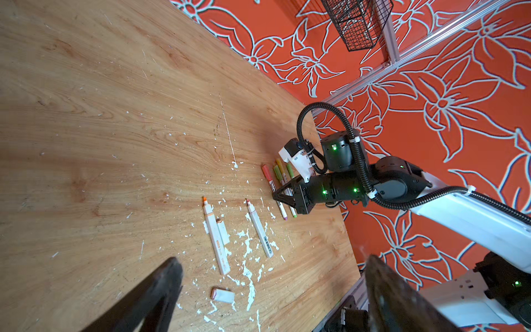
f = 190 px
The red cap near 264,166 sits 39 cm from the gripper's fingertips.
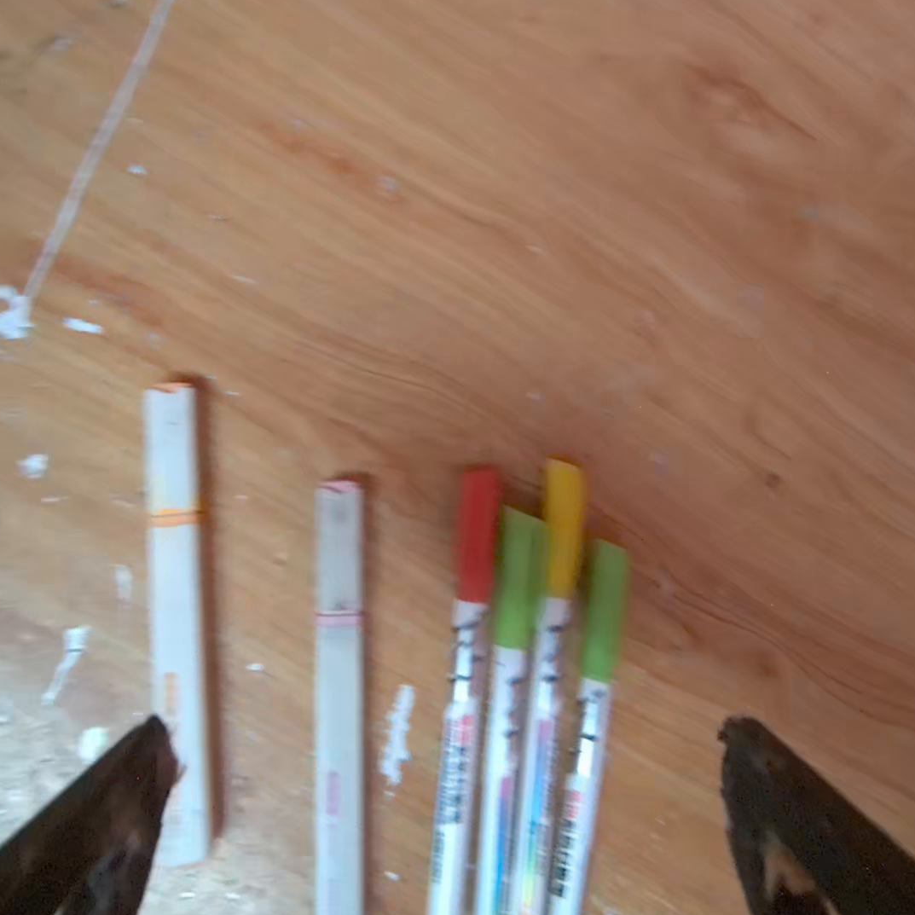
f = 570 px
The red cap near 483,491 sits 10 cm from the gripper's fingertips.
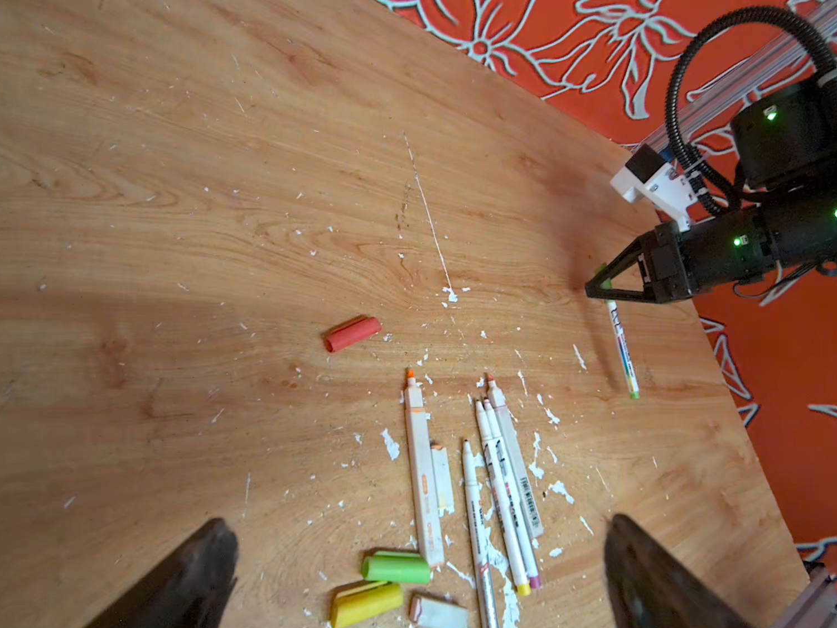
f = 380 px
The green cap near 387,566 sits 15 cm from the gripper's fingertips.
